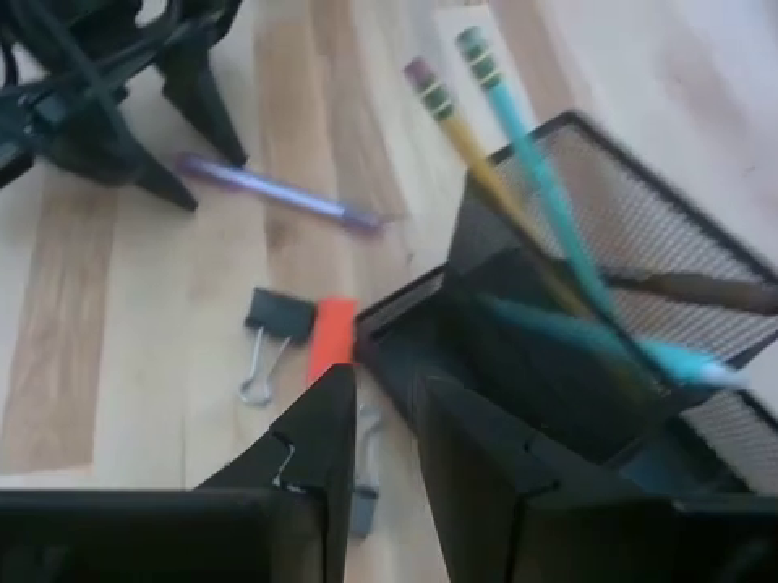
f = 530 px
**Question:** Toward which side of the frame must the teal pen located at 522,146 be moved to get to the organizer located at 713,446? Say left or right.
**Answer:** Right.

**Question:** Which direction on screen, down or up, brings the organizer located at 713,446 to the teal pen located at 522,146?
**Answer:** Up.

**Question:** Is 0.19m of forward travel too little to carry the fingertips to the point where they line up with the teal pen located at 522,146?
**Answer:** No.

